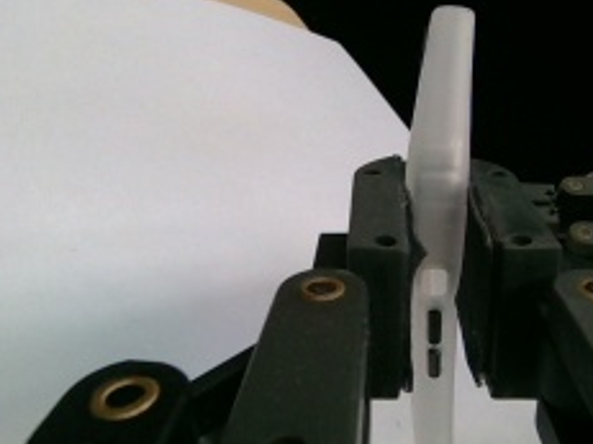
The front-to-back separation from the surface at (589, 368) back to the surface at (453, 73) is 51 mm.
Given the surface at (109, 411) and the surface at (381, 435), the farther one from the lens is the surface at (381, 435).
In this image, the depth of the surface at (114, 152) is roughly 319 mm.
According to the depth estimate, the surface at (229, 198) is 348 mm from the camera.
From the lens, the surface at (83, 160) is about 303 mm away.
